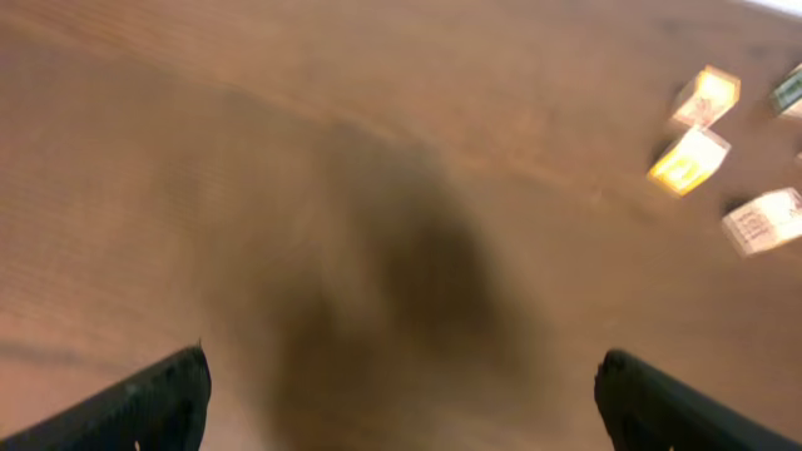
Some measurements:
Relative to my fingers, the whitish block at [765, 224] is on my right.
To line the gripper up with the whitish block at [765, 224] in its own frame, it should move 24.2 cm to the right and 4.6 cm down.
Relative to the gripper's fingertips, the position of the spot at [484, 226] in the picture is higher.
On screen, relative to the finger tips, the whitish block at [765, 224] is higher.
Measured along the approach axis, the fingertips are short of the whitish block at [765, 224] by 17.3 cm.
